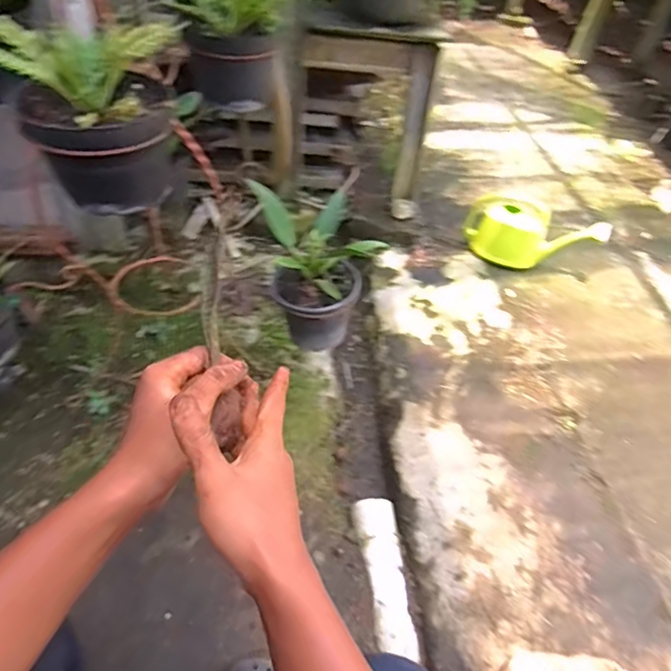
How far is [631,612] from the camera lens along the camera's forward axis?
2.838ft

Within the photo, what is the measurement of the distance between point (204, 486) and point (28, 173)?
110.6 centimetres

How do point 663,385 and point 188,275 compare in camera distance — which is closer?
point 663,385

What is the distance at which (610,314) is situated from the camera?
4.611 feet

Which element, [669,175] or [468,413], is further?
[669,175]

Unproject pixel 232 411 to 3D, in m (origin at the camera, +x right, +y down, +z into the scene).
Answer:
(-0.081, 0.061, 0.409)

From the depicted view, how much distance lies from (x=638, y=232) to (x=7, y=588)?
6.464ft

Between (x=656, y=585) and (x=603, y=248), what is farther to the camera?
(x=603, y=248)

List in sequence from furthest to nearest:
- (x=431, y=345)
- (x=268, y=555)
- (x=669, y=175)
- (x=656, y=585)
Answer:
(x=669, y=175), (x=431, y=345), (x=656, y=585), (x=268, y=555)

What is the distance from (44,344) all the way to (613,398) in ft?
4.599

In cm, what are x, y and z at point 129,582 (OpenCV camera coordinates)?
(-35.9, 43.3, 89.7)

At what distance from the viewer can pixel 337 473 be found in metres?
1.136

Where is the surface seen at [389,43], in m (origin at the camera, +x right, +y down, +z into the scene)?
(0.147, -0.765, 1.386)

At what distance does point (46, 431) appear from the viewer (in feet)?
3.610

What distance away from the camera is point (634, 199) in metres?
1.955

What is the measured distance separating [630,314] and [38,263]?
5.121ft

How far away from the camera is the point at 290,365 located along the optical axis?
4.086ft

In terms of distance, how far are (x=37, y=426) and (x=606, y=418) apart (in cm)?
126.1

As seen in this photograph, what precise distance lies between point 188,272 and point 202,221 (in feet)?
0.986

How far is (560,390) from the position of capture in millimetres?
1222

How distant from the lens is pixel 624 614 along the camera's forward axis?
86.3cm

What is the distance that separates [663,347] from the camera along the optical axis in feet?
4.332

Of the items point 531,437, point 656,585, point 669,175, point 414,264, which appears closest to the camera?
point 656,585
